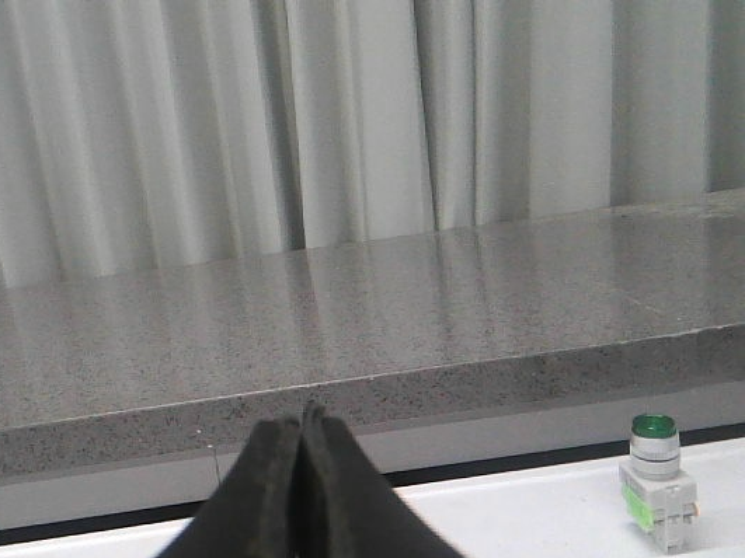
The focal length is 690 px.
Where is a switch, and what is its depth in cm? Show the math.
Position in the image: (658, 482)
Endpoints: (634, 416), (680, 552)
Apparent size = √((680 − 634)² + (552 − 416)²) = 144 px
Physical size ≈ 8.8 cm
Distance = focal length × physical size ÷ apparent size = 690 × 8.8 ÷ 144 = 42.2 cm
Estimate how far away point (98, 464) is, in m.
0.528
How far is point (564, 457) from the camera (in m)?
0.549
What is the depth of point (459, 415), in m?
0.533
